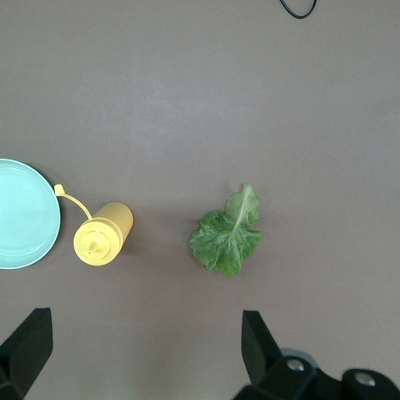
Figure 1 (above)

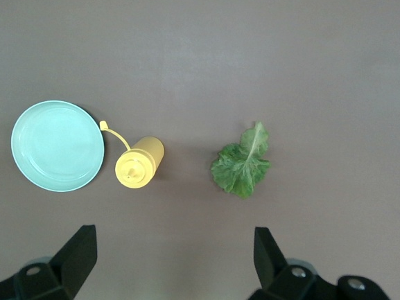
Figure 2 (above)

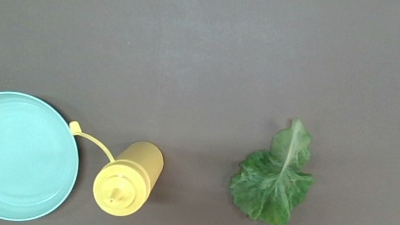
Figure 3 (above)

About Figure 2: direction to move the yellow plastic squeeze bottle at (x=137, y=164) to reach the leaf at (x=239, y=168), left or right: right
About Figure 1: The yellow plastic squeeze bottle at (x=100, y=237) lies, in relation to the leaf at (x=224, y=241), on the left side of it in the image.
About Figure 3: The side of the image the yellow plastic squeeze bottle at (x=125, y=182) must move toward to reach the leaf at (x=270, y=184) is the right.
